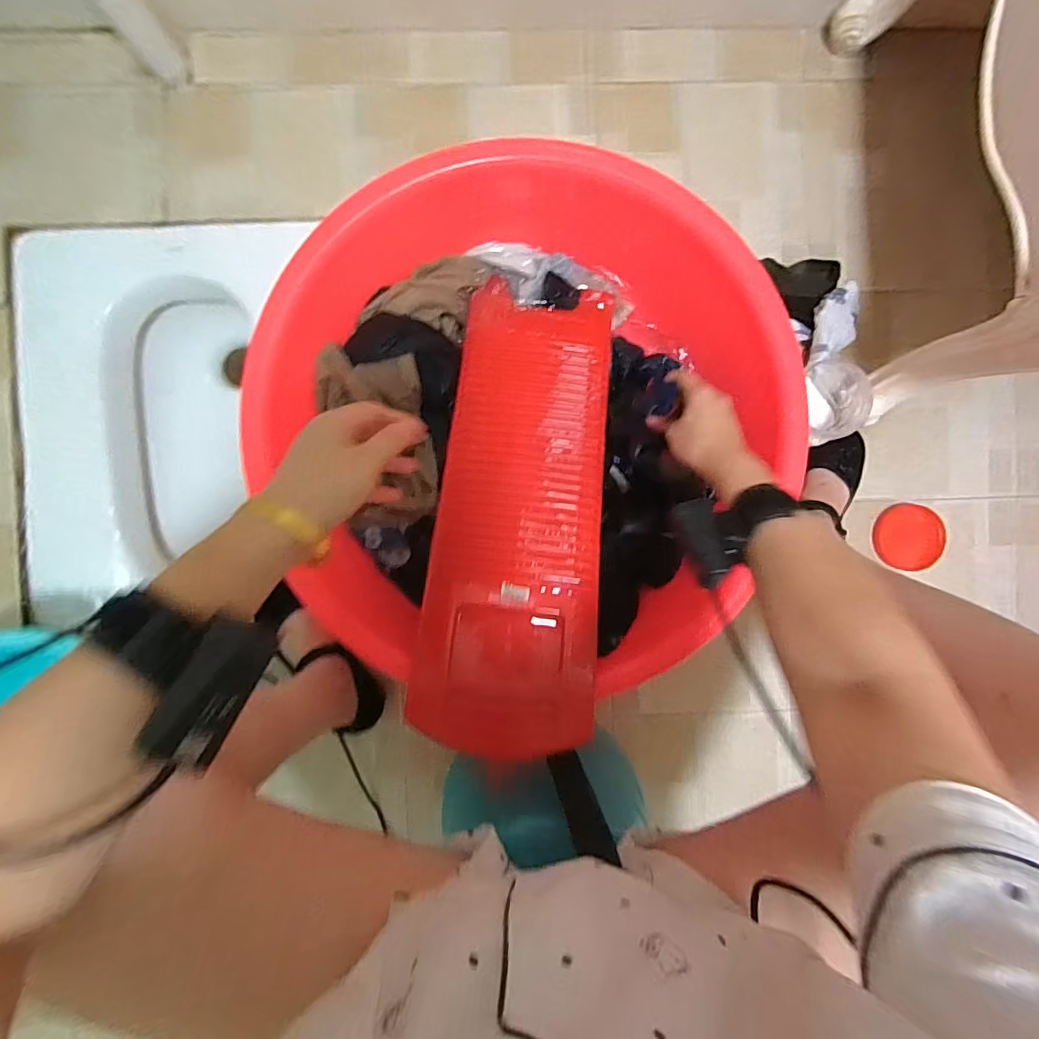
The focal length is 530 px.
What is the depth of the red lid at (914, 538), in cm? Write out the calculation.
Edge pixels: (871, 538), (947, 538)
True size ≈ 10.9 cm
Size in pixels = 947 - 871 = 76 px
Distance = focal length × true size / size in pixels = 530 × 10.9 / 76 = 76.0 cm
